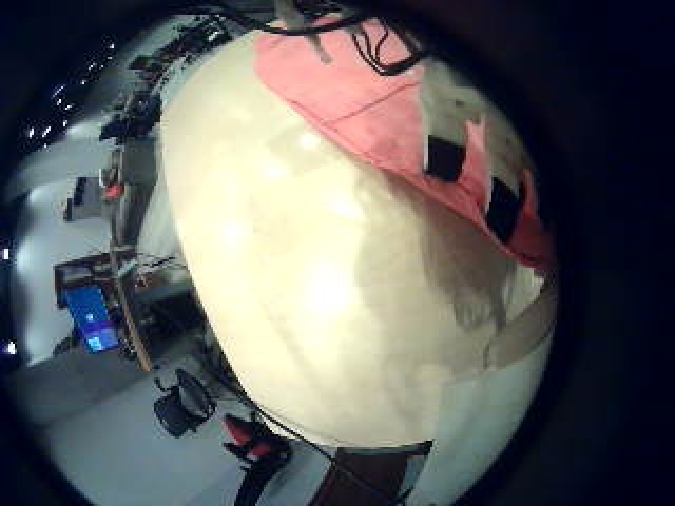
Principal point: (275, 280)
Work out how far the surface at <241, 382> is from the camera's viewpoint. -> 22.1 centimetres
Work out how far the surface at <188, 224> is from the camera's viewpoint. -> 19.9 centimetres
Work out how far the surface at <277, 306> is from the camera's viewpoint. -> 14.8 centimetres
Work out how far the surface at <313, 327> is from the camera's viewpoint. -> 13.3 centimetres
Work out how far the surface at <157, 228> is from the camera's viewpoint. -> 189.3 centimetres
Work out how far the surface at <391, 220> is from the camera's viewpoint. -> 8.4 centimetres
